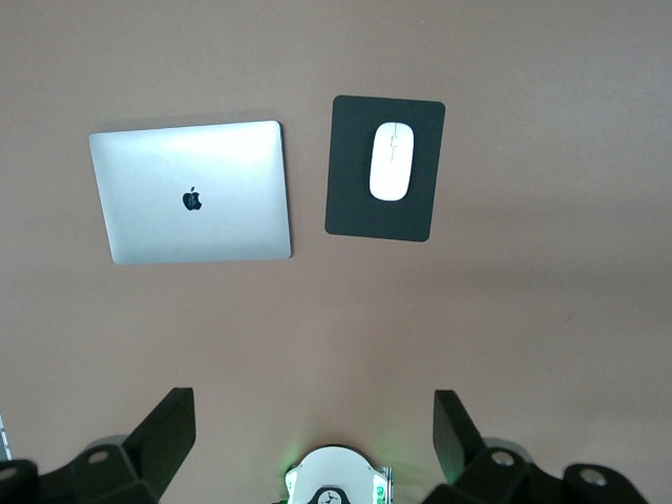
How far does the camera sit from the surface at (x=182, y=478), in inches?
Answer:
around 31.1 in
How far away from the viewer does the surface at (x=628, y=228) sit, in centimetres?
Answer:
around 61.6 cm
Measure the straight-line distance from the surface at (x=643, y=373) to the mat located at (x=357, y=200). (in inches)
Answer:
around 21.9 in
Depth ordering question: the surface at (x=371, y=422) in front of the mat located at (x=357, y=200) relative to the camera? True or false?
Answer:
false
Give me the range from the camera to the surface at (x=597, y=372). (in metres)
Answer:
around 0.678 m
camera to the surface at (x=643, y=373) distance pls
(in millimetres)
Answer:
around 672 mm
